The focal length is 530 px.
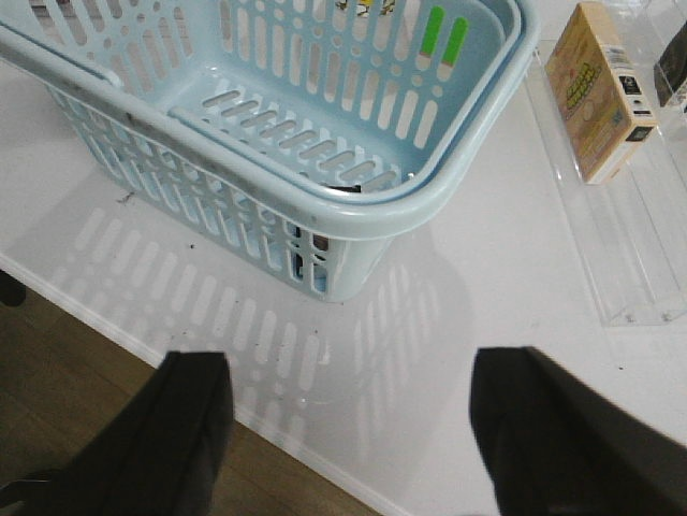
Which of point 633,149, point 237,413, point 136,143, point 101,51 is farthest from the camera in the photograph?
point 633,149

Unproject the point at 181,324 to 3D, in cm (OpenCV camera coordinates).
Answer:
(-12.1, 6.0, 40.5)

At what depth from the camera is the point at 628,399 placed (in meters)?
0.407

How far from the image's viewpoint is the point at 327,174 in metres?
0.477

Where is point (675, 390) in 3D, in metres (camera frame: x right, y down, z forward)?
(0.261, 0.113, 0.414)

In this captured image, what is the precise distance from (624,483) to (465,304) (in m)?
0.368

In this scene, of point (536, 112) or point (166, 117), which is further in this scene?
point (536, 112)

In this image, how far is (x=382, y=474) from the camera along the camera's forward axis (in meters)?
0.366

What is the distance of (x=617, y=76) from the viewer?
455 millimetres

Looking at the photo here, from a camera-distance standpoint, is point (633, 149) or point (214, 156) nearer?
point (214, 156)

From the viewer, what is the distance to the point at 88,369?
1.139 metres

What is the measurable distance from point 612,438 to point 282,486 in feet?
3.415

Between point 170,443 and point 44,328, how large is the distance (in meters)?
1.267

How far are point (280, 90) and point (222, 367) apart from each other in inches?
17.54

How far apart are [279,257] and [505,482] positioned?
315 mm

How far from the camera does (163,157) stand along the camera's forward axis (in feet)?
1.160

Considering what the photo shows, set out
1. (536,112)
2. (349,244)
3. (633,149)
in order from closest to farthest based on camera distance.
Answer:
(349,244), (633,149), (536,112)

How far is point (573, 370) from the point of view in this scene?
0.415m

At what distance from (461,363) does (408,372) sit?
4.2cm

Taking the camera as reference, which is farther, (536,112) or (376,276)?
(536,112)

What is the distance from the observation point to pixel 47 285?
0.412 m

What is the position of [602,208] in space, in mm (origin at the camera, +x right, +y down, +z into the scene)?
(245, -35, 496)

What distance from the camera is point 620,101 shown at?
0.444m
